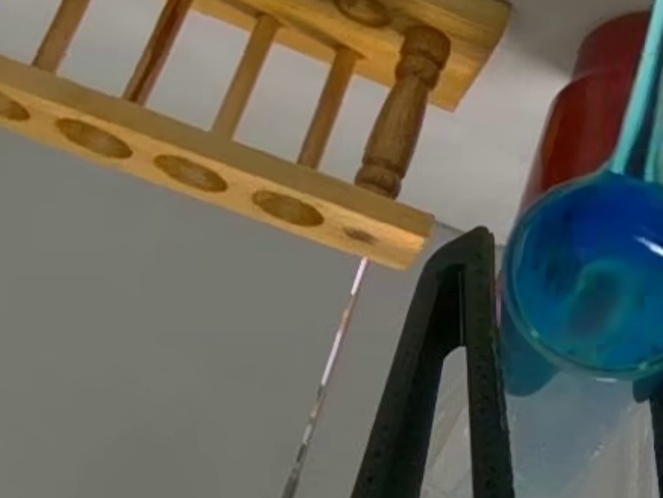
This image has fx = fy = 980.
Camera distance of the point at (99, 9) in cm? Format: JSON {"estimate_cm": 42.5}
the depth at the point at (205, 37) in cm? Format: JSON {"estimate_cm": 41.3}
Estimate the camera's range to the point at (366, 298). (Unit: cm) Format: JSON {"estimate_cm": 50.9}
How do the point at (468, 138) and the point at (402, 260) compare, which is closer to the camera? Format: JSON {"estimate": "point at (402, 260)"}
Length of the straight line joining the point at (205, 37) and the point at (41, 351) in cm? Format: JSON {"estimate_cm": 17.0}
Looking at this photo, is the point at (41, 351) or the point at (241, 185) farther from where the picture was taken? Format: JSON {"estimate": "point at (41, 351)"}
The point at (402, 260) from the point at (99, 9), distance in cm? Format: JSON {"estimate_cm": 19.3}
